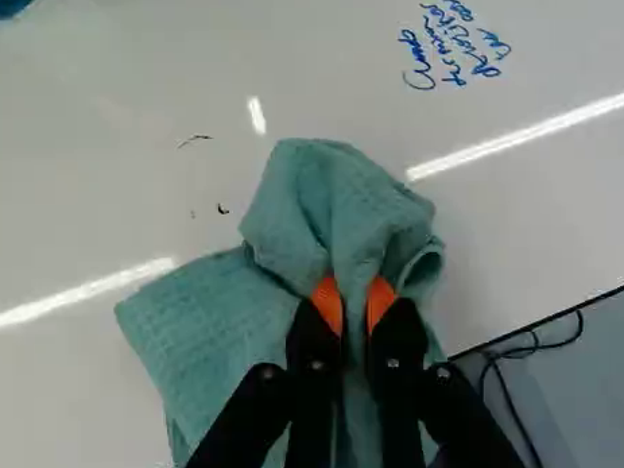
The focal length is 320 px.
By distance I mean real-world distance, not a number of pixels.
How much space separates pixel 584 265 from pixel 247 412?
212 millimetres

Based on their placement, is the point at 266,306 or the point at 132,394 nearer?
the point at 266,306

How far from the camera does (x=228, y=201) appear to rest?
25.3cm

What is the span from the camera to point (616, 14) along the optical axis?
239 mm

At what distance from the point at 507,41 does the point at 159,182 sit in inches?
12.17

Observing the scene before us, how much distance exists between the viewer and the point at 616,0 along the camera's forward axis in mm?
243

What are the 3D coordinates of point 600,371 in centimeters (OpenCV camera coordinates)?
(75.6, 36.3, 74.4)

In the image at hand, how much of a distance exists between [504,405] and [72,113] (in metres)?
1.01

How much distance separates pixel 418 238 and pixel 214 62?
263mm

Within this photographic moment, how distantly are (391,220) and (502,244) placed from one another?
109mm

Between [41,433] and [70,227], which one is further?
[70,227]

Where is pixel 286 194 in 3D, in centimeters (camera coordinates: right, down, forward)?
(-1.3, -2.0, 17.0)

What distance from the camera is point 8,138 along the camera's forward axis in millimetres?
322

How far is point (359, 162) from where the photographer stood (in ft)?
0.52

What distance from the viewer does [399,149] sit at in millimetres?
238

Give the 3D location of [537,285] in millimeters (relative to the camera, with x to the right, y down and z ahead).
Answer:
(142, 32, 186)

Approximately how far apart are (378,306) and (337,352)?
0.083 ft

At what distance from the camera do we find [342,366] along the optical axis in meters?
0.12

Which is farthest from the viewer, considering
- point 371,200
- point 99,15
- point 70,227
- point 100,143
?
point 99,15

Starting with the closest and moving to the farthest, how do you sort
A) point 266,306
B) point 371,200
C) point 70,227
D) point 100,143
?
point 371,200 → point 266,306 → point 70,227 → point 100,143

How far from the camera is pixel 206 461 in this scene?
0.317 feet

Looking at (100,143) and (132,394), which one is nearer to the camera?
(132,394)

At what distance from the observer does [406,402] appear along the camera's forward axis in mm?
109
